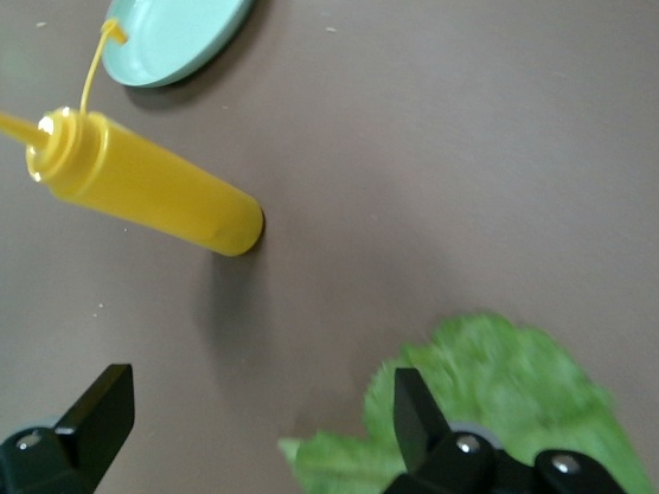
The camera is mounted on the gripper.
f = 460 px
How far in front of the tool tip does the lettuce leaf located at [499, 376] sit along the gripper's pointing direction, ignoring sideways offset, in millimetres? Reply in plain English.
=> Only counting the approach direction, the lettuce leaf located at [499, 376] is forward of the fingertip plane by 48 mm.
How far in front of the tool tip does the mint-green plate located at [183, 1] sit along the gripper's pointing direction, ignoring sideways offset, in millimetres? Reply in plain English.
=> Only counting the approach direction, the mint-green plate located at [183, 1] is forward of the fingertip plane by 330 mm.
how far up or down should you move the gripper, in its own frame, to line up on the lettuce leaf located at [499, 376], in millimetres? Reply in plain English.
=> The gripper's vertical error to the lettuce leaf located at [499, 376], expressed in its own frame, is 24 mm down.
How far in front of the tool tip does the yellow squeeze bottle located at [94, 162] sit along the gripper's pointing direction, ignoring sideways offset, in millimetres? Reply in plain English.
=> Only counting the approach direction, the yellow squeeze bottle located at [94, 162] is forward of the fingertip plane by 64 mm.
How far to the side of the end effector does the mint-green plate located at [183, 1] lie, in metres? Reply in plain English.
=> The lateral move that lines the hand up with the mint-green plate located at [183, 1] is 0.103 m to the left.
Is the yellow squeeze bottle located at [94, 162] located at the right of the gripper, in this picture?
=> No.
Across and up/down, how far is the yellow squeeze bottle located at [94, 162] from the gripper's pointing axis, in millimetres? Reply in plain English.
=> To center the yellow squeeze bottle located at [94, 162] on the tool axis, the gripper moves 86 mm to the left and 76 mm up.
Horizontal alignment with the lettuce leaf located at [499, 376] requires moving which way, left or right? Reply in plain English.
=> The side of the gripper that the lettuce leaf located at [499, 376] is on is the right.
